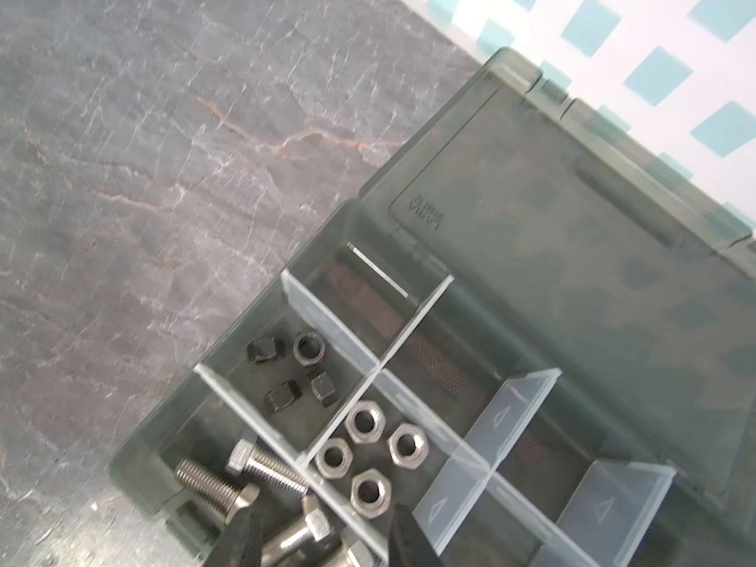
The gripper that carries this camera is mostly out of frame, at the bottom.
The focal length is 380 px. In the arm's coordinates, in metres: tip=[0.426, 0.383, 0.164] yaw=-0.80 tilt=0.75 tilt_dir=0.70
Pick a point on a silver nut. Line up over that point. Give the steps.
Silver nut: pixel (409, 444)
Going straight down, the gripper lands at: (308, 486)
Offset right in the picture ≈ 0.065 m
Offset up in the picture ≈ 0.017 m
Picture right, in the arm's axes = (cos(yaw), sin(yaw)) = (cos(-0.80), sin(-0.80)) = (0.697, -0.717)
Picture up, in the arm's axes = (-sin(yaw), cos(yaw)) = (0.717, 0.697)
Move = offset right * picture right + offset up * picture up = 0.065 * (0.697, -0.717) + 0.017 * (0.717, 0.697) = (0.057, -0.035) m
Target = tip + move = (0.426, 0.383) + (0.057, -0.035) = (0.483, 0.348) m
Length of the move = sqrt(0.057^2 + (-0.035)^2) = 0.067 m
Lined up already (within 0.02 m)? 0.067 >= 0.02, so no
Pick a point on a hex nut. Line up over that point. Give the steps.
Hex nut: pixel (372, 490)
Going straight down, the gripper lands at: (308, 486)
Offset right in the picture ≈ 0.041 m
Offset up in the picture ≈ -0.009 m
Picture right, in the arm's axes = (cos(yaw), sin(yaw)) = (cos(-0.80), sin(-0.80)) = (0.697, -0.717)
Picture up, in the arm's axes = (-sin(yaw), cos(yaw)) = (0.717, 0.697)
Move = offset right * picture right + offset up * picture up = 0.041 * (0.697, -0.717) + (-0.009) * (0.717, 0.697) = (0.022, -0.036) m
Target = tip + move = (0.426, 0.383) + (0.022, -0.036) = (0.448, 0.347) m
Length of the move = sqrt(0.022^2 + (-0.036)^2) = 0.042 m
Lined up already (within 0.02 m)? 0.042 >= 0.02, so no
